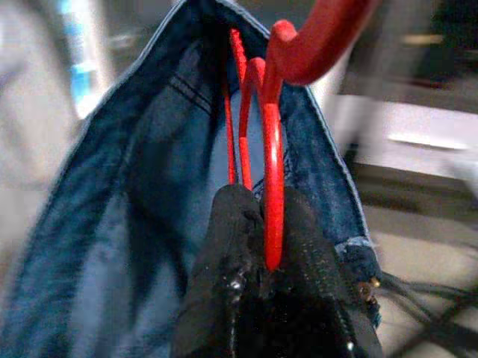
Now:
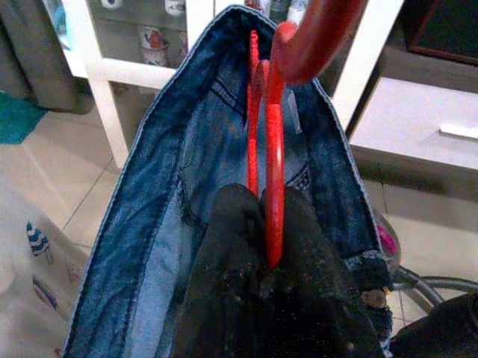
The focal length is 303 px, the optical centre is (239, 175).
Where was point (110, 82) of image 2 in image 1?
hidden
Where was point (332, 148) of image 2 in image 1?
moved
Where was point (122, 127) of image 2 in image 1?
hidden
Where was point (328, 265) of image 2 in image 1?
on the gripper
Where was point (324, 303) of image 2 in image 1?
on the gripper
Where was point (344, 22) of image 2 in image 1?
on the gripper
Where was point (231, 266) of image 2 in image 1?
on the gripper
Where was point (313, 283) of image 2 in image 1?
on the gripper
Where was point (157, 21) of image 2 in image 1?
hidden
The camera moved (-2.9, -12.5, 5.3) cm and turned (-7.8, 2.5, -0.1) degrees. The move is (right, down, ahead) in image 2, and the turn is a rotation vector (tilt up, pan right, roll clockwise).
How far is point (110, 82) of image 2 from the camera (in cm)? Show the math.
In image 1: hidden, so can't triangulate
Depth by eye ≈ 79.4 cm
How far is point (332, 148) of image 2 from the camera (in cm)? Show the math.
In image 1: it moved, so can't triangulate
Depth by eye ≈ 15.4 cm
